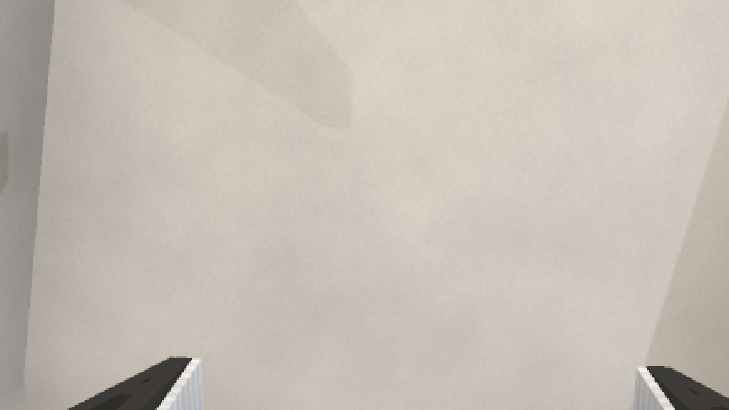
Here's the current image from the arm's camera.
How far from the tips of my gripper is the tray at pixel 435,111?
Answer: 6.7 centimeters
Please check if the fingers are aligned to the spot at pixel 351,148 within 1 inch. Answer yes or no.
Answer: no
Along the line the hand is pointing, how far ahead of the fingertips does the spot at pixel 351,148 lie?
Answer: 5.0 centimeters
